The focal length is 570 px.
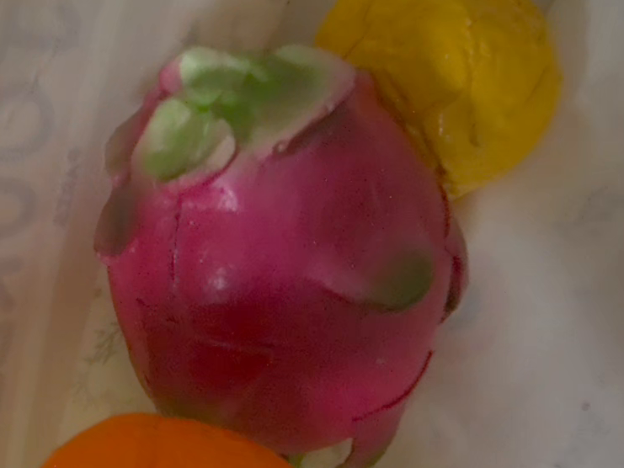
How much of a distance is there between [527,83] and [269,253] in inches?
3.60

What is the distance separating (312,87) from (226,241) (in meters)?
0.04

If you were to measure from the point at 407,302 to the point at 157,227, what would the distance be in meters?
0.06

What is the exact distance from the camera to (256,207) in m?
0.12

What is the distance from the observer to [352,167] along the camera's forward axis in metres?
0.13

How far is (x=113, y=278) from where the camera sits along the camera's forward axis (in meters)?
0.13

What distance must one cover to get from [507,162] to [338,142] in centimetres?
6.9

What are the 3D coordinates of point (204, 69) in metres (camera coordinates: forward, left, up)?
(0.128, 0.024, 0.034)

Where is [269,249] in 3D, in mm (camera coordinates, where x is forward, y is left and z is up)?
(119, 9, -3)

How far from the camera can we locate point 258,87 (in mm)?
126

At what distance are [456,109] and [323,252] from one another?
0.213ft

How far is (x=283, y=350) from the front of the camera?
124 millimetres

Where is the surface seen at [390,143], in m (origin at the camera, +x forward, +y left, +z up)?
(0.138, -0.015, 0.018)

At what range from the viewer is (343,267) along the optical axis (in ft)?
0.41

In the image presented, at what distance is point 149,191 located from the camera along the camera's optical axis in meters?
0.12

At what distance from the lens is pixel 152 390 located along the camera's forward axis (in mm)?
132

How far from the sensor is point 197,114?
0.12 m
